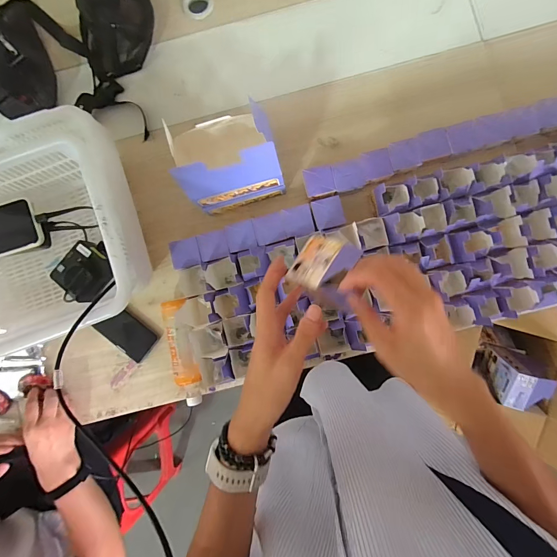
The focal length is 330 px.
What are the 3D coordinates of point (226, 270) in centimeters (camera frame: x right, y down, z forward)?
(-11.1, -2.3, 72.1)

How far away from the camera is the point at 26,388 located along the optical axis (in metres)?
0.751

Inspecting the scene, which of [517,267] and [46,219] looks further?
[517,267]

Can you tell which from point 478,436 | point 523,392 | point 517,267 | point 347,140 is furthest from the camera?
point 523,392

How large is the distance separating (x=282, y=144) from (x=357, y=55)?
29.9cm

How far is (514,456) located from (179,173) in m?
0.556

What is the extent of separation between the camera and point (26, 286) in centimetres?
58.2

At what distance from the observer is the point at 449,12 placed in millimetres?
684

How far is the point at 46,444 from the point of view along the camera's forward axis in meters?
0.712

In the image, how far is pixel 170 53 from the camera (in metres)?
0.739

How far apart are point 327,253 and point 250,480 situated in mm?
229

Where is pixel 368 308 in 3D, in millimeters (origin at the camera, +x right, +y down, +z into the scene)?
(85, 26, 308)

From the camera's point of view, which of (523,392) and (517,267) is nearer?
(517,267)

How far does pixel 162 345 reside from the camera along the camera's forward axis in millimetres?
748

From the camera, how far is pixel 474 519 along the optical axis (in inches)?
11.67

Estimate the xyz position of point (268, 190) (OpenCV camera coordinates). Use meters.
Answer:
(-0.019, -0.182, 0.657)

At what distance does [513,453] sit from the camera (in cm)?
29.4

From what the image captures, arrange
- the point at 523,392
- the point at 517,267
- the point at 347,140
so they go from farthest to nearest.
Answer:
the point at 523,392, the point at 347,140, the point at 517,267

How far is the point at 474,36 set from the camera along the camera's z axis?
0.689 metres

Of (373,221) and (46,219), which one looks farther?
(373,221)

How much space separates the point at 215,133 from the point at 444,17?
596mm

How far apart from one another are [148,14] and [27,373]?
33.28 inches

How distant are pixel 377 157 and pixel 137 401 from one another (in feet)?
2.416
